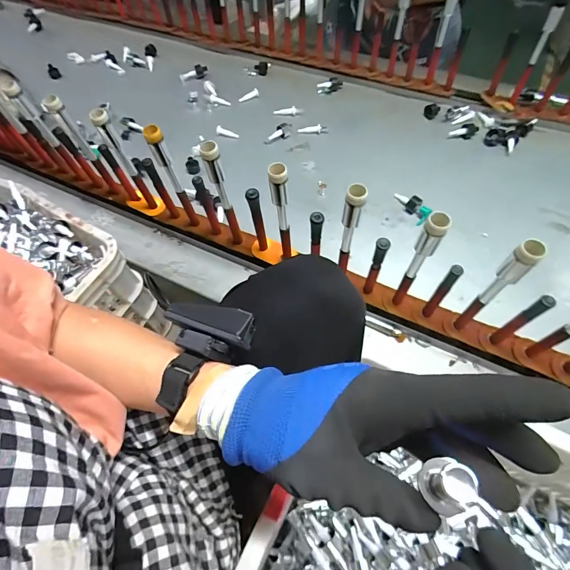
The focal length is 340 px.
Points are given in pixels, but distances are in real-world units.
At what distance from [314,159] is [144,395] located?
2.176 feet

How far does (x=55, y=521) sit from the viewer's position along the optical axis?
165 millimetres

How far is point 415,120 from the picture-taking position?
33.97 inches

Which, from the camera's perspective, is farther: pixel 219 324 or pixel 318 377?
pixel 219 324

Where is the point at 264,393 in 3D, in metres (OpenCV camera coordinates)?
(-0.013, 0.072, 0.225)

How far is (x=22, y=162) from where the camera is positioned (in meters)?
0.796

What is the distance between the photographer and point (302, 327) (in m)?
0.349

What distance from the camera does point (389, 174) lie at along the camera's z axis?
78.8cm

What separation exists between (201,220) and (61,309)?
1.333 feet

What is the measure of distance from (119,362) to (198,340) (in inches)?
2.92

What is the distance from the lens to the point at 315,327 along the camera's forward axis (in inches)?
13.57

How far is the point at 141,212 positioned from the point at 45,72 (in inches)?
30.08

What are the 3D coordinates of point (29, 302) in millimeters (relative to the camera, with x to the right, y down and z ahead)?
(-208, 14, 277)

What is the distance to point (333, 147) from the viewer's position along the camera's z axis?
821 millimetres

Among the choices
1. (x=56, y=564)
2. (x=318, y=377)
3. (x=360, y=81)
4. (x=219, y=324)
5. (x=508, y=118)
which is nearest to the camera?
(x=56, y=564)

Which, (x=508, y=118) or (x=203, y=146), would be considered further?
(x=508, y=118)

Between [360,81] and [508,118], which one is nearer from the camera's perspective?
[508,118]

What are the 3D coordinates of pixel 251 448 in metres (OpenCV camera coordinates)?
(-0.021, 0.101, 0.210)

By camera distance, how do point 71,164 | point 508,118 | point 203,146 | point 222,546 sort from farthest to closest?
point 508,118, point 71,164, point 203,146, point 222,546

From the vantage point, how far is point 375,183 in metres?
0.763

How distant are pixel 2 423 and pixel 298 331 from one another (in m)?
0.240

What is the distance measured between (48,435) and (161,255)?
1.727 feet

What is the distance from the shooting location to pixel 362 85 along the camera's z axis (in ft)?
3.060
